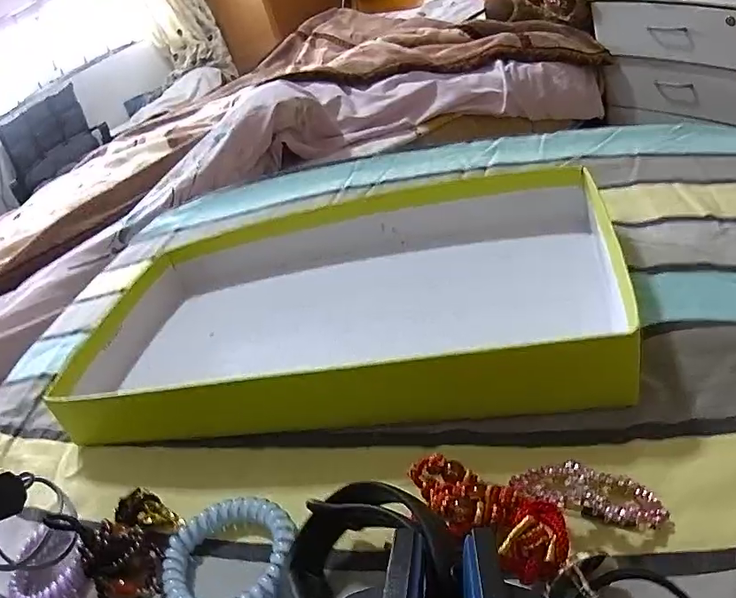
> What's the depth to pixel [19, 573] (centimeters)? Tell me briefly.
The estimated depth of pixel [19, 573] from the camera is 19.4 cm.
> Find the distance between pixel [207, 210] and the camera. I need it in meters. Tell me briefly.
Along the camera's viewing axis, pixel [207, 210] is 0.516 m out.
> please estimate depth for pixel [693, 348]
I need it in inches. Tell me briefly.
The range from the camera to pixel [693, 348] is 7.4 in.
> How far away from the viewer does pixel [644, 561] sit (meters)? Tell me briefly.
The range from the camera to pixel [644, 561] is 0.129 m.
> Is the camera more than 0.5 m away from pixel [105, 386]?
no
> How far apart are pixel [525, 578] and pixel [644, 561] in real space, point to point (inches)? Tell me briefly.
The estimated distance from pixel [644, 561] to pixel [525, 578] is 1.5 in.
